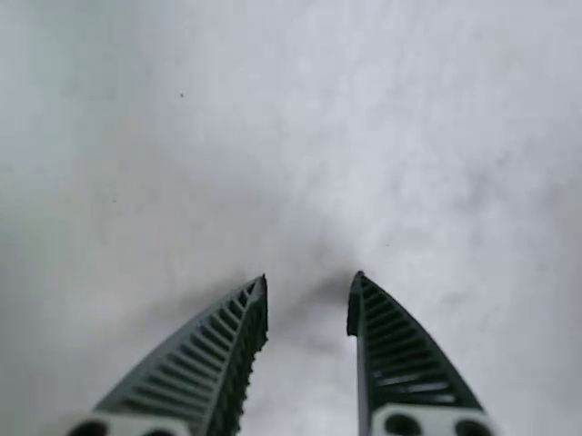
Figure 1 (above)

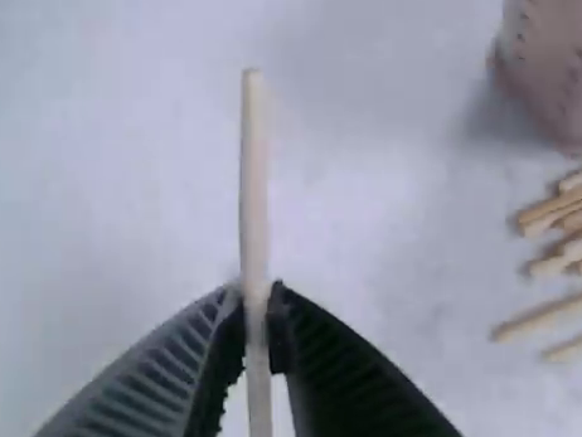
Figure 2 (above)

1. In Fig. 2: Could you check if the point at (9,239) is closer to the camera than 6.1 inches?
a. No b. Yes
a. No
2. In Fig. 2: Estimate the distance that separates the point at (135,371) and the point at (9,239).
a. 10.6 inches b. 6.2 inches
a. 10.6 inches
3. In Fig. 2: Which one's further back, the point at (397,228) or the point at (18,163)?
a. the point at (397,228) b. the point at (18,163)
b. the point at (18,163)
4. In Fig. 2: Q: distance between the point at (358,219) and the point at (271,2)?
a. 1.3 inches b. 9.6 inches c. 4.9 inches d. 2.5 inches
c. 4.9 inches
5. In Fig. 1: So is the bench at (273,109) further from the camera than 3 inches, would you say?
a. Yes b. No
a. Yes
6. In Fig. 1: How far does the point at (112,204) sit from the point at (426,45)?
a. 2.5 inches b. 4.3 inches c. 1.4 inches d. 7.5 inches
b. 4.3 inches
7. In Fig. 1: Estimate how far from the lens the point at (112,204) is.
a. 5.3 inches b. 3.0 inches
a. 5.3 inches
